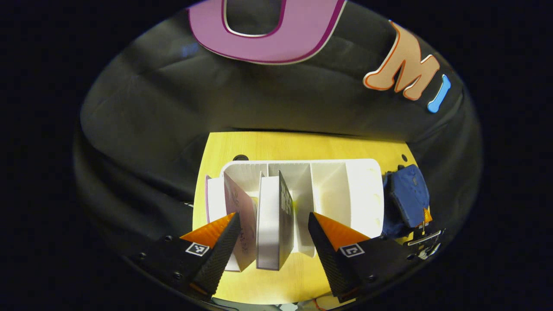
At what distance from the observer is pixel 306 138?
54.3cm

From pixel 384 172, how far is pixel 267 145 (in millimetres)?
534

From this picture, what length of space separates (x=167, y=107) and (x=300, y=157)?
486 mm

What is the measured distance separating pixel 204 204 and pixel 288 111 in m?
0.40

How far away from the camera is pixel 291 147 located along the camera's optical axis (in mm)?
514

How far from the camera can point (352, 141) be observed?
0.56m

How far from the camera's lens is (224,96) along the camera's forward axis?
11.75 inches

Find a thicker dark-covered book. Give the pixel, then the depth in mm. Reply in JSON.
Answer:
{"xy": [276, 220], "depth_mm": 163}

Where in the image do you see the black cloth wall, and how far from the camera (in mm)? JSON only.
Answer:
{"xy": [267, 99], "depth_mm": 315}

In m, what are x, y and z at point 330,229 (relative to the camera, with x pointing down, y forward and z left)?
(0.073, 0.102, -0.049)

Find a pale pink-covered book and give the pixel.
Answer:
[242,216]

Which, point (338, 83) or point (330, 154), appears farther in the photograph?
point (330, 154)

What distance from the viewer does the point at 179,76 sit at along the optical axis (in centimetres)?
20.4

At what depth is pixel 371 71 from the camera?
0.616 ft

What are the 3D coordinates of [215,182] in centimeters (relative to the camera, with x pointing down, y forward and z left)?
(4.0, 18.4, 8.8)

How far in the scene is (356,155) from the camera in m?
0.52

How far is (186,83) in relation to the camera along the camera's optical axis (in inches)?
9.09

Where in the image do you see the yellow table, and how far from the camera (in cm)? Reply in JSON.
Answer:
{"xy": [259, 147], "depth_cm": 50.3}

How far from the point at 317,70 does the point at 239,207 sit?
332 millimetres

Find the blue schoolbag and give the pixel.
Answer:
(406, 199)

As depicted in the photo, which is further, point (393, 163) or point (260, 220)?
point (393, 163)

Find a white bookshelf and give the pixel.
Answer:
[341, 190]

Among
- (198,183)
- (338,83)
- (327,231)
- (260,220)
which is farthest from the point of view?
(198,183)
